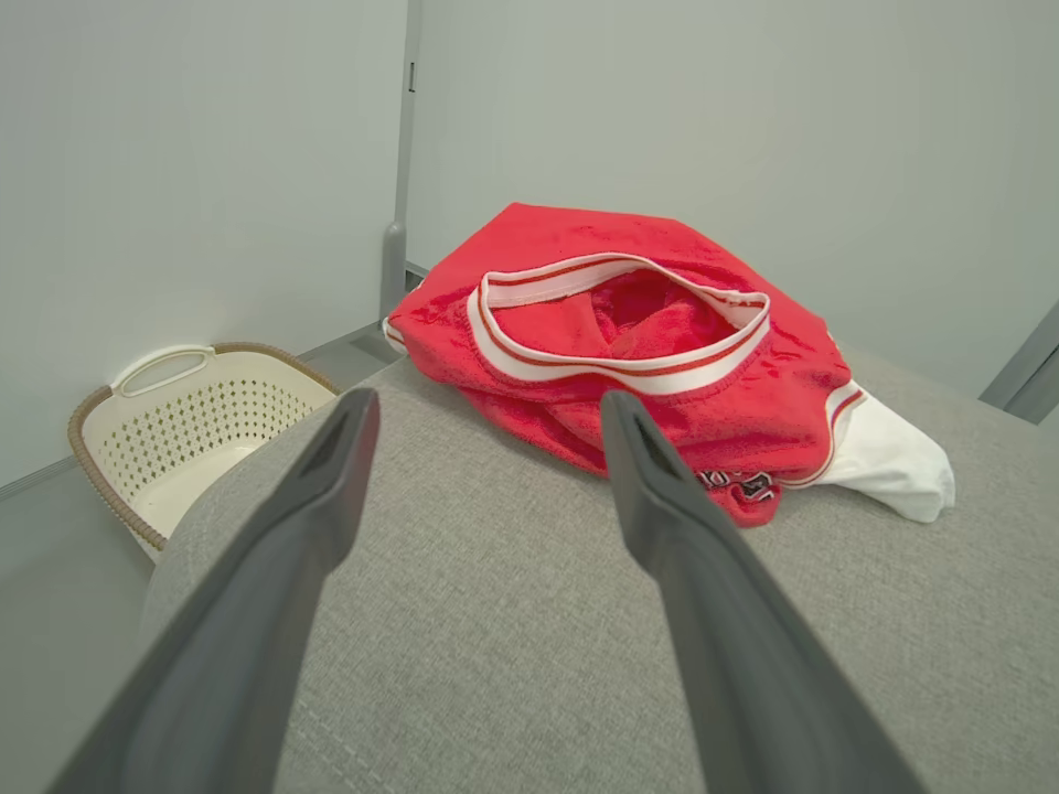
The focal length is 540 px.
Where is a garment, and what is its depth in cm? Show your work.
Pixel: (584, 301)
Opposite edges: (448, 258), (951, 498)
Span in the image = sqrt((951 - 448)^2 + (498 - 258)^2) = 557 px
True span ≈ 30.6 cm
Depth = focal length * true span / span in the image = 540 * 30.6 / 557 = 29.7 cm
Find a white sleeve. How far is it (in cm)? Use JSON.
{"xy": [887, 461], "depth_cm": 27.2}
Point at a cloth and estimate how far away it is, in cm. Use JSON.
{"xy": [490, 685], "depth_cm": 20.0}
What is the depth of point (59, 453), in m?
0.55
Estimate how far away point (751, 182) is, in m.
0.71
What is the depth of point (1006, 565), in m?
0.26
